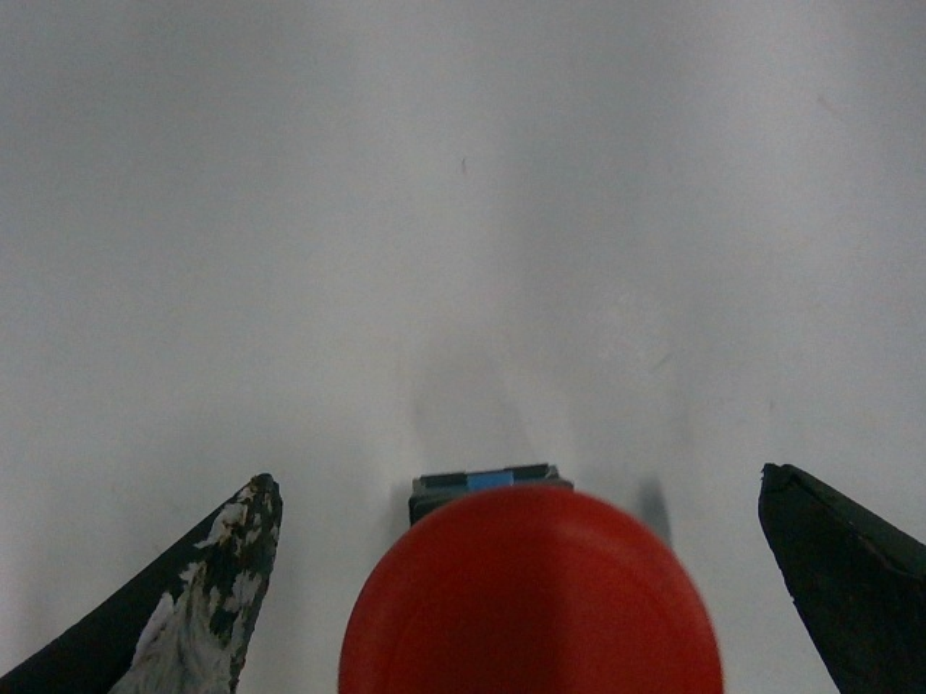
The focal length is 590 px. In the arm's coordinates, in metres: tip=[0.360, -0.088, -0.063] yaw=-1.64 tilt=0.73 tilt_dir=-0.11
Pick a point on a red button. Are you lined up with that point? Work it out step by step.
Red button: at (530, 596)
Where the gripper would land if lowered straight down: (525, 490)
Offset right in the picture ≈ -0.003 m
Offset up in the picture ≈ -0.012 m
Picture right, in the arm's axes = (cos(yaw), sin(yaw)) = (cos(-1.64), sin(-1.64)) = (-0.069, -0.998)
Picture up, in the arm's axes = (-sin(yaw), cos(yaw)) = (0.998, -0.069)
Move = offset right · picture right + offset up · picture up = -0.003 · (-0.069, -0.998) + (-0.012) · (0.998, -0.069) = (-0.012, 0.004) m
Goal = tip + move = (0.360, -0.088) + (-0.012, 0.004) = (0.348, -0.084) m
Length of the move = √((-0.012)² + 0.004²) = 0.013 m
Lined up (within 0.02 m)? 0.013 < 0.02, so yes
